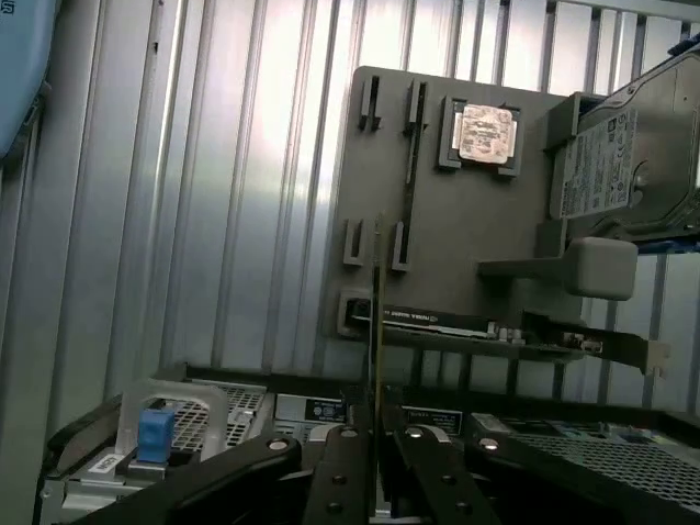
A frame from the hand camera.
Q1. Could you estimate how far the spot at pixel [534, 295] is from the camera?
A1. ~34.7 centimetres.

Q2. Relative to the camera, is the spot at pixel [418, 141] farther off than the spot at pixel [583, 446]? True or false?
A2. True.

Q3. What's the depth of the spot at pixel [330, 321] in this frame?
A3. ~33.7 centimetres.

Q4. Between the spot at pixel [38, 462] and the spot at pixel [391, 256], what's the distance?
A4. ~30.5 centimetres.

